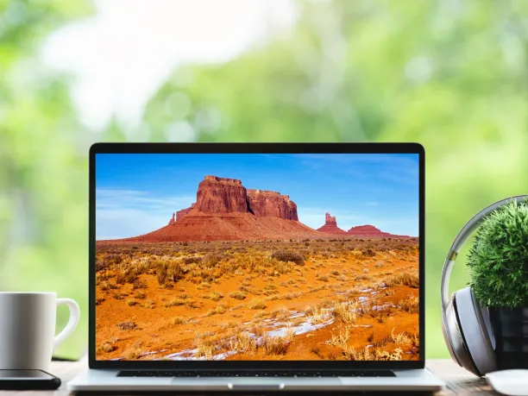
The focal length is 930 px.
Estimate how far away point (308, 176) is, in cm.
96.3
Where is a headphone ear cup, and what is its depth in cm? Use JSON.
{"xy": [474, 332], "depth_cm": 95.4}
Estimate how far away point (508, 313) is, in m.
0.94
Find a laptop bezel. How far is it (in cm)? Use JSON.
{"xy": [264, 150], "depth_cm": 96.5}
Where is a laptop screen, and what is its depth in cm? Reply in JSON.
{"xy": [258, 257], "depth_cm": 95.9}
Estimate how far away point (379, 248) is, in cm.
95.8
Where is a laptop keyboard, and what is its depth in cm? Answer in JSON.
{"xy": [260, 373], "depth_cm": 94.4}
